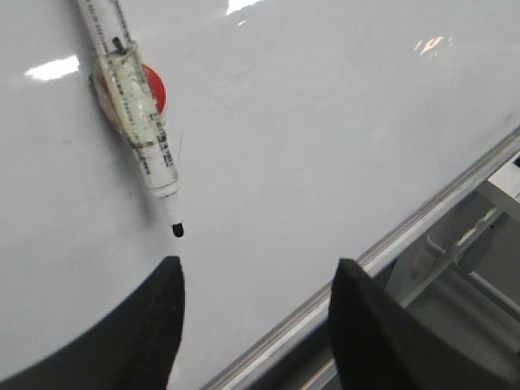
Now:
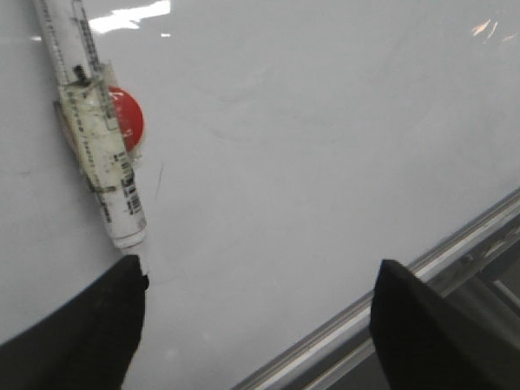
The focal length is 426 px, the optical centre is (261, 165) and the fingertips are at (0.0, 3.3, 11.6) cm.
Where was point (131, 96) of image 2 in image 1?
[154, 71]
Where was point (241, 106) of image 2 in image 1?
[244, 81]
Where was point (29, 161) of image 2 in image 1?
[69, 131]
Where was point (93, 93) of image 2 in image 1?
[129, 61]
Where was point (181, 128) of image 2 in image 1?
[196, 100]
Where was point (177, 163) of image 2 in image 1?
[195, 131]
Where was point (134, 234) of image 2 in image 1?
[170, 185]
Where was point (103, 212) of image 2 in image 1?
[143, 166]
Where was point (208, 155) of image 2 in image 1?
[221, 124]
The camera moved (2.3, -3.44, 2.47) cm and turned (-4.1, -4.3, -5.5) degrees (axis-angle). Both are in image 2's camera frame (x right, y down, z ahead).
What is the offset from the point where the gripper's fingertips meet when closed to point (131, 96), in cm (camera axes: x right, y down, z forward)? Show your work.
Same point in image 1: (154, 71)
Lens distortion: small
Without the rotation = (154, 71) rotated by (4.1, 4.3, 5.5) degrees = (197, 32)
Disparity in x = 197 - 131 = 66 px
Pixels from centre = 197 - 261 = -64 px
Depth = (focal length * move right - pixels from centre * move ahead) / disparity = (426 * 2.3 - (-64) * 2.47) / 66 = (979.8 - (-158.08)) / 66 = 1137.88 / 66 = 17.2 cm
Right of the camera = (x - centre x) * depth / focal length = (131 - 261) * 17.2 / 426 = -5.2 cm
Down from the camera = (y - centre y) * depth / focal length = (96 - 165) * 17.2 / 426 = -2.8 cm
Offset = (right, down, depth) - fingertips = (-5.2, -2.8, 17.2) - (0.0, 3.3, 11.6) = (-5.2, -6.1, 5.6) cm
Between the fingers? no
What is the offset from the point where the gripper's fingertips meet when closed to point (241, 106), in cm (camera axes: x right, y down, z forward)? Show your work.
Same point in image 1: (244, 81)
Lens distortion: small
Without the rotation = (244, 81) rotated by (4.1, 4.3, 5.5) degrees = (286, 49)
Disparity in y = 49 - 106 = -57 px
Pixels from centre = 49 - 165 = -116 px
Depth = (focal length * move down - pixels from centre * move ahead) / disparity = (426 * (-3.44) - (-116) * 2.47) / (-57) = (-1465.44 - (-286.52)) / (-57) = -1178.92 / (-57) = 20.7 cm
Right of the camera = (x - centre x) * depth / focal length = (241 - 261) * 20.7 / 426 = -1.0 cm
Down from the camera = (y - centre y) * depth / focal length = (106 - 165) * 20.7 / 426 = -2.9 cm
Offset = (right, down, depth) - fingertips = (-1.0, -2.9, 20.7) - (0.0, 3.3, 11.6) = (-1.0, -6.2, 9.1) cm
Between the fingers? no
